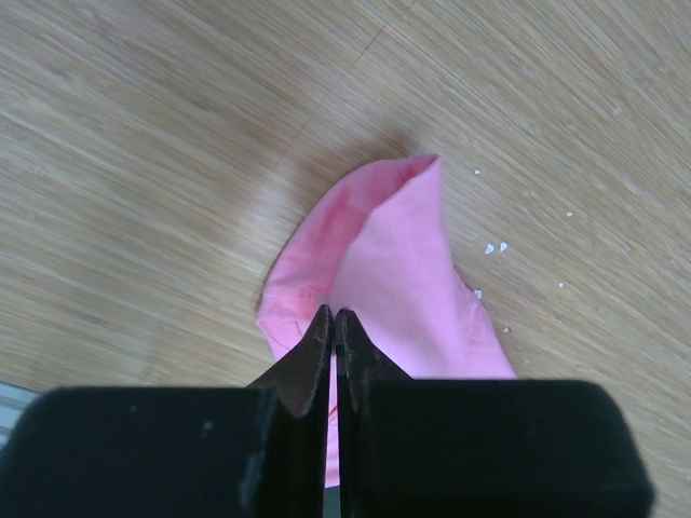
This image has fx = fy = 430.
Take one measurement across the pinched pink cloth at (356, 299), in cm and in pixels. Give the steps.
Real span ≈ 13.8 cm
Endpoints: (263, 332), (453, 266)
Span in pixels = √((453 - 263)² + (332 - 266)²) = 201 px
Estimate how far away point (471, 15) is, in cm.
23.2
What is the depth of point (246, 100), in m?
0.236
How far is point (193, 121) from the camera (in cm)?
23.6
